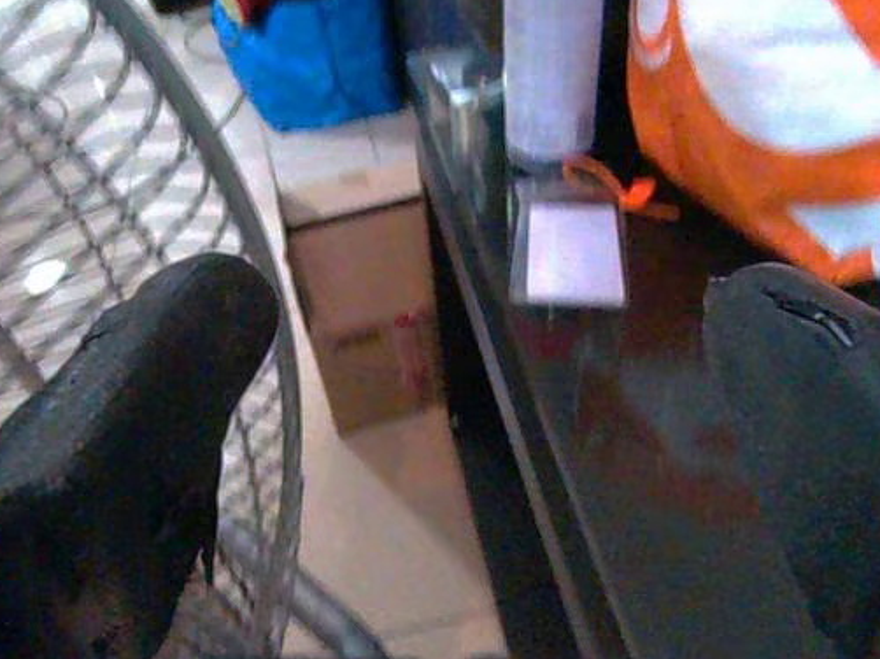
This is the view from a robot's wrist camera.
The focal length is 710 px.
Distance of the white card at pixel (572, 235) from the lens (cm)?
Approximately 41.6 centimetres.

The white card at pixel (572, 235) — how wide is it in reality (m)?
Approximately 0.051 metres.

